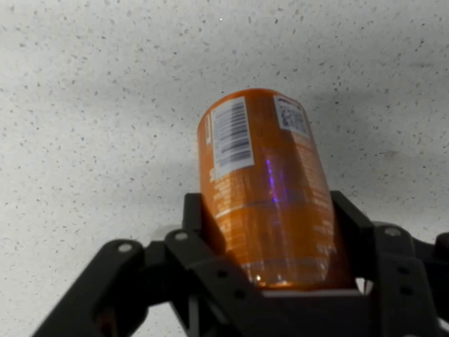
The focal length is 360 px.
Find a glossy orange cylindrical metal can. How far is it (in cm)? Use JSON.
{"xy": [267, 186], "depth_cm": 13.4}
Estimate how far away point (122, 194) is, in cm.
29.5
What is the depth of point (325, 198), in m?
0.14
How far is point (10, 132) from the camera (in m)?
0.26
